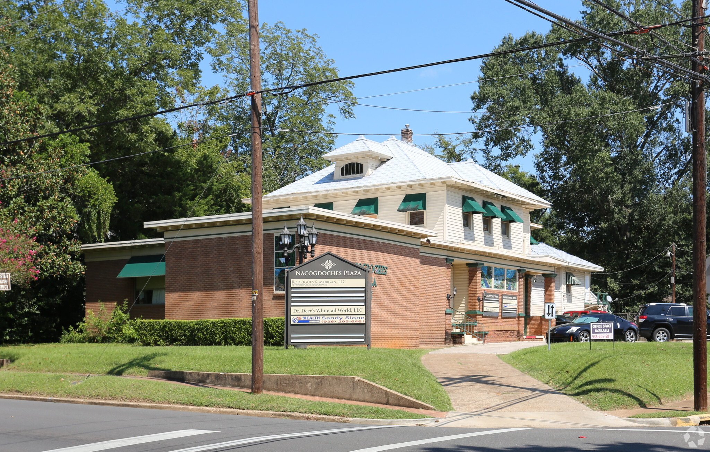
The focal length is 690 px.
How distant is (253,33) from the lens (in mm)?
16781

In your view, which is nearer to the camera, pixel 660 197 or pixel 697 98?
pixel 697 98

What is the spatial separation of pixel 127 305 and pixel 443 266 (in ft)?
47.3

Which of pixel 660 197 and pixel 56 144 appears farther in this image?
pixel 660 197

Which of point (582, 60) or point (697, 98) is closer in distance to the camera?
point (697, 98)

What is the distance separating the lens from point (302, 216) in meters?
23.2

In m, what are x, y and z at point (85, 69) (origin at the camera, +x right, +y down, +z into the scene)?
(-13.95, -8.11, 35.84)

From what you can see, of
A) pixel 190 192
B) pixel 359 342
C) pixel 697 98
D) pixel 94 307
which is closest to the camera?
pixel 697 98

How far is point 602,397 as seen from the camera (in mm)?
16469

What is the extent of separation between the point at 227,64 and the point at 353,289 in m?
38.3

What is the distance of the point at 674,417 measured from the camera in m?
14.4

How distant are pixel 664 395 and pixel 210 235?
53.1 feet

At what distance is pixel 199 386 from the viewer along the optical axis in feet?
59.2

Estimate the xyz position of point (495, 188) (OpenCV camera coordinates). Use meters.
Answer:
(7.57, -2.04, 37.25)

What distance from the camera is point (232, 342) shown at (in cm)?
2359

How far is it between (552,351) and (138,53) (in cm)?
2593

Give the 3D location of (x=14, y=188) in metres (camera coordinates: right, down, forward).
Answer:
(-13.86, -1.53, 28.14)

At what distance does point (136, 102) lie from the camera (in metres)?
35.1

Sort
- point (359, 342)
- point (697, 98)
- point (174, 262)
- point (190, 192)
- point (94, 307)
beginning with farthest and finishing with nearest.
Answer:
point (190, 192) → point (94, 307) → point (174, 262) → point (359, 342) → point (697, 98)

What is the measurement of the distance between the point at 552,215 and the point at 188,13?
37523 millimetres

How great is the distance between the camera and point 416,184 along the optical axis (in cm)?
3359

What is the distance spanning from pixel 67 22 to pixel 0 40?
21.1 ft

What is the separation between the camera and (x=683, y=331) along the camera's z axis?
28.8 meters
